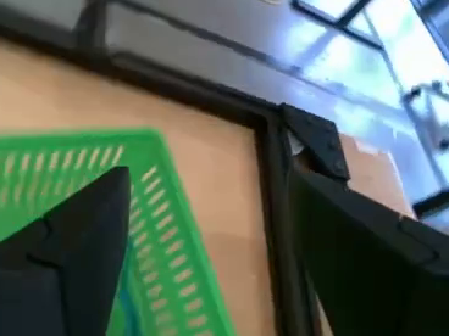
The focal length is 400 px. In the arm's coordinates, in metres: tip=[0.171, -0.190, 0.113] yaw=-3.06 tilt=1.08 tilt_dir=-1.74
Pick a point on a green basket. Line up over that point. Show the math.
Green basket: pixel (0, 178)
Spot straight below the gripper: (85, 298)
Offset right in the picture ≈ -0.057 m
Offset up in the picture ≈ 0.041 m
Picture right, in the arm's axes = (cos(yaw), sin(yaw)) = (cos(-3.06), sin(-3.06)) = (-0.997, -0.082)
Picture up, in the arm's axes = (-sin(yaw), cos(yaw)) = (0.082, -0.997)
Move = offset right · picture right + offset up · picture up = -0.057 · (-0.997, -0.082) + 0.041 · (0.082, -0.997) = (0.060, -0.036) m
Goal = tip + move = (0.171, -0.190) + (0.060, -0.036) = (0.231, -0.226) m
Distance to move = √(0.060² + (-0.036)²) = 0.070 m
Lined up already (within 0.02 m)? 0.070 ≥ 0.02, so no
